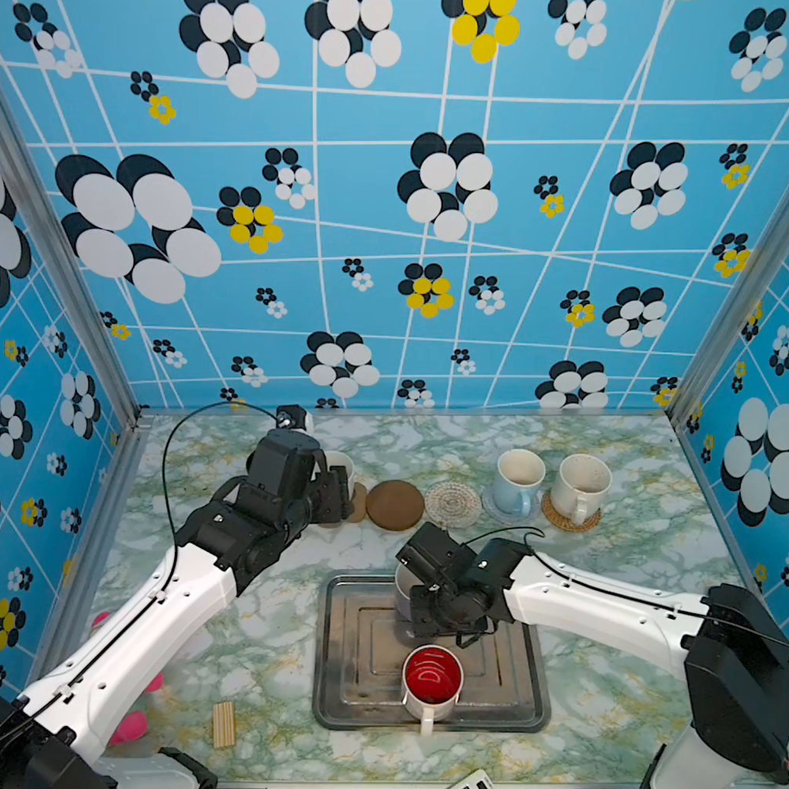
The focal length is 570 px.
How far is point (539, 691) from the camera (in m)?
0.85
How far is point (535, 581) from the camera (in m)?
0.57
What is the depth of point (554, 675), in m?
0.88
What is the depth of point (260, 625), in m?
0.93
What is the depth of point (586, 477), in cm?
103.6
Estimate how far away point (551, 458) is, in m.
1.15
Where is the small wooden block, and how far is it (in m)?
(223, 713), 0.828 m
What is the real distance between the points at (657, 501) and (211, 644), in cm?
84.2
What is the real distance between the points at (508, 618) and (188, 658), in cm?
54.1
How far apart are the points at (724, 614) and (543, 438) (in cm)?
71.5
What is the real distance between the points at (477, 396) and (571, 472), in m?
0.32
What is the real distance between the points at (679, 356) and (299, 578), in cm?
86.2
